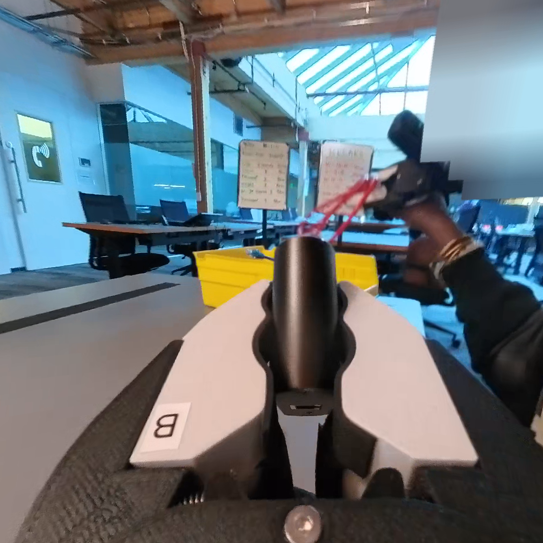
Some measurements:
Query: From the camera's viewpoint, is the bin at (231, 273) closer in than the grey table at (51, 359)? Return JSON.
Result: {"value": false}
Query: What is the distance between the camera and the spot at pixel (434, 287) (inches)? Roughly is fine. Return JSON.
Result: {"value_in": 76}
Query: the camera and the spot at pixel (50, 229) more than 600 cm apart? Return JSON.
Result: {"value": false}
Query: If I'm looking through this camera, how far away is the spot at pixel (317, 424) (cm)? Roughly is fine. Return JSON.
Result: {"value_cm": 26}
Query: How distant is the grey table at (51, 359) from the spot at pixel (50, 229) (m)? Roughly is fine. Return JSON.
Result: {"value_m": 5.46}
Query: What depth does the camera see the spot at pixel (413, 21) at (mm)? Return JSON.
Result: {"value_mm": 3626}
